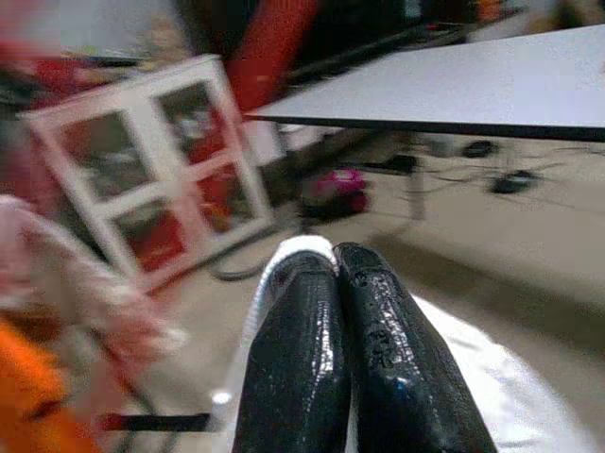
(1) How far back from the spot at pixel (348, 293) is the spot at pixel (277, 261) along the optical axis?
Solution: 22 mm
(2) How far into the scene is the spot at pixel (48, 330), counting from the camera?
Solution: 825 mm
(3) In this picture, how far from the camera is the spot at pixel (556, 356)?
Solution: 901 mm
